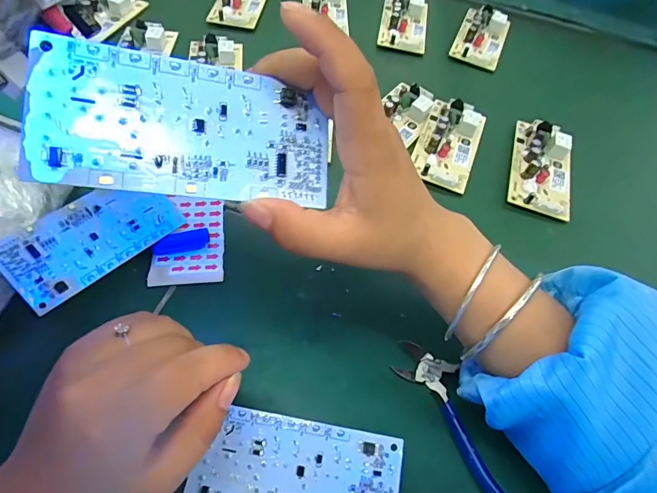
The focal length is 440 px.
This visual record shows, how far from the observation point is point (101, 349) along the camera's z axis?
7.29 inches

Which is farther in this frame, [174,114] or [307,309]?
[307,309]

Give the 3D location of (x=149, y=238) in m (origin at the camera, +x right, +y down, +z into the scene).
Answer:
(-0.132, -0.006, 0.322)

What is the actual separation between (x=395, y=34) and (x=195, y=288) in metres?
0.363

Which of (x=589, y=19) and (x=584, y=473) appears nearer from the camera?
(x=584, y=473)

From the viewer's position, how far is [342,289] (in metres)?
0.325

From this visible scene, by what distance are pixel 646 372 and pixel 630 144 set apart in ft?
1.471

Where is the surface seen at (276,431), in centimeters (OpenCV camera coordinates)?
(-3.0, 10.6, 25.0)

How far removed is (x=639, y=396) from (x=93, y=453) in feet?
0.766

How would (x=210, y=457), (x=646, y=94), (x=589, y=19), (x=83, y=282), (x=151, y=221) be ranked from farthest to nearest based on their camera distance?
(x=589, y=19)
(x=646, y=94)
(x=151, y=221)
(x=83, y=282)
(x=210, y=457)

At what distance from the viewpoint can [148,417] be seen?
16.5cm

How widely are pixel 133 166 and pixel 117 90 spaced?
3.0 centimetres

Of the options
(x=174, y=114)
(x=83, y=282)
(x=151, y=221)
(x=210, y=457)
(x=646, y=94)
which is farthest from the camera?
(x=646, y=94)

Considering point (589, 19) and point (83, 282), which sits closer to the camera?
point (83, 282)

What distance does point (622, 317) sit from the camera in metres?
0.199

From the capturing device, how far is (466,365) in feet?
0.873

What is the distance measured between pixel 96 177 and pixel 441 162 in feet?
1.008

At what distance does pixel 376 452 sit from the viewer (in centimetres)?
25.0

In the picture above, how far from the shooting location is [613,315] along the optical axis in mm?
198

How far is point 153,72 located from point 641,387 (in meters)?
0.254

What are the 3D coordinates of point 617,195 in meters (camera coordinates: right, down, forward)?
(0.361, -0.064, 0.542)

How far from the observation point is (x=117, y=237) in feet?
1.022

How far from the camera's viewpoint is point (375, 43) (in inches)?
19.52
